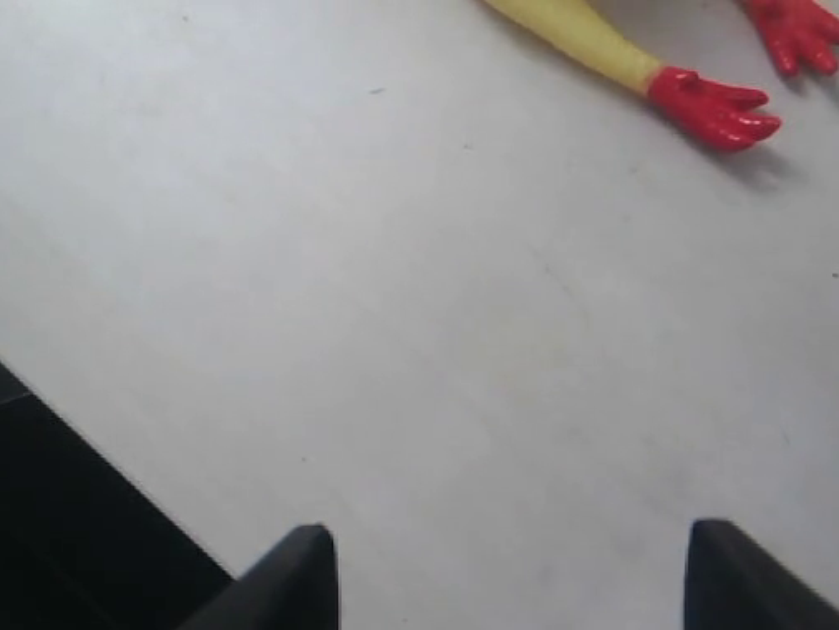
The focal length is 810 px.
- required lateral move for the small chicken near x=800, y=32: right
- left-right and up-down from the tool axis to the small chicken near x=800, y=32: right 10.6 cm; up 8.0 cm
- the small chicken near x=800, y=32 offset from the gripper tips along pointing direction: 21.4 cm
